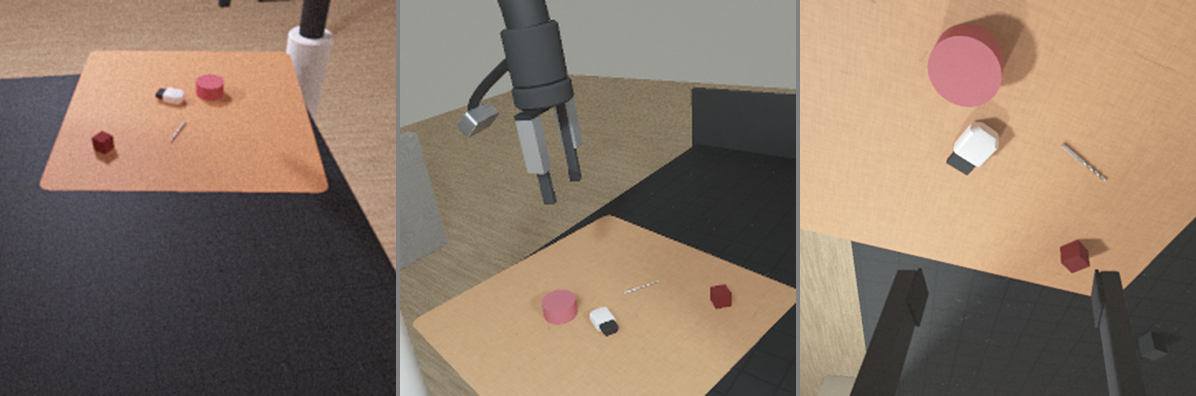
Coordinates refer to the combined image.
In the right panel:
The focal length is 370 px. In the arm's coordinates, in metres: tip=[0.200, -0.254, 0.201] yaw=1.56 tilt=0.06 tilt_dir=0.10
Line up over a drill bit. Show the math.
Drill bit: pixel (1081, 161)
Going straight down, the gripper lands at: (1021, 76)
Offset right in the picture ≈ 0.051 m
Offset up in the picture ≈ -0.076 m
Picture right, in the arm's axes = (cos(yaw), sin(yaw)) = (cos(1.56), sin(1.56)) = (0.011, 1.000)
Picture up, in the arm's axes = (-sin(yaw), cos(yaw)) = (-1.000, 0.011)
Move = offset right × picture right + offset up × picture up = 0.051 × (0.011, 1.000) + (-0.076) × (-1.000, 0.011) = (0.077, 0.050) m
Target = tip + move = (0.200, -0.254) + (0.077, 0.050) = (0.277, -0.204) m
Length of the move = √(0.077² + 0.050²) = 0.092 m
Lined up before moving (within 0.02 m)? 0.092 ≥ 0.02, so no
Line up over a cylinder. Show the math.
Cylinder: pixel (966, 65)
Going straight down, the gripper lands at: (1021, 76)
Offset right in the picture ≈ -0.035 m
Offset up in the picture ≈ 0.019 m
Picture right, in the arm's axes = (cos(yaw), sin(yaw)) = (cos(1.56), sin(1.56)) = (0.011, 1.000)
Picture up, in the arm's axes = (-sin(yaw), cos(yaw)) = (-1.000, 0.011)
Move = offset right × picture right + offset up × picture up = -0.035 × (0.011, 1.000) + 0.019 × (-1.000, 0.011) = (-0.019, -0.035) m
Target = tip + move = (0.200, -0.254) + (-0.019, -0.035) = (0.181, -0.289) m
Length of the move = √((-0.019)² + (-0.035)²) = 0.040 m
Lined up before moving (within 0.02 m)? 0.040 ≥ 0.02, so no
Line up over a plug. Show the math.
Plug: pixel (973, 147)
Going straight down, the gripper lands at: (1021, 76)
Offset right in the picture ≈ -0.039 m
Offset up in the picture ≈ -0.053 m
Picture right, in the arm's axes = (cos(yaw), sin(yaw)) = (cos(1.56), sin(1.56)) = (0.011, 1.000)
Picture up, in the arm's axes = (-sin(yaw), cos(yaw)) = (-1.000, 0.011)
Move = offset right × picture right + offset up × picture up = -0.039 × (0.011, 1.000) + (-0.053) × (-1.000, 0.011) = (0.053, -0.040) m
Target = tip + move = (0.200, -0.254) + (0.053, -0.040) = (0.253, -0.294) m
Length of the move = √(0.053² + (-0.040)²) = 0.066 m
Lined up before moving (within 0.02 m)? 0.066 ≥ 0.02, so no
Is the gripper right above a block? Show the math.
Block: pixel (1074, 256)
Going straight down, the gripper lands at: (1021, 76)
Offset right in the picture ≈ 0.052 m
Offset up in the picture ≈ -0.186 m
Picture right, in the arm's axes = (cos(yaw), sin(yaw)) = (cos(1.56), sin(1.56)) = (0.011, 1.000)
Picture up, in the arm's axes = (-sin(yaw), cos(yaw)) = (-1.000, 0.011)
Move = offset right × picture right + offset up × picture up = 0.052 × (0.011, 1.000) + (-0.186) × (-1.000, 0.011) = (0.187, 0.050) m
Target = tip + move = (0.200, -0.254) + (0.187, 0.050) = (0.387, -0.204) m
Length of the move = √(0.187² + 0.050²) = 0.194 m
Lined up (within 0.02 m)? 0.194 ≥ 0.02, so no
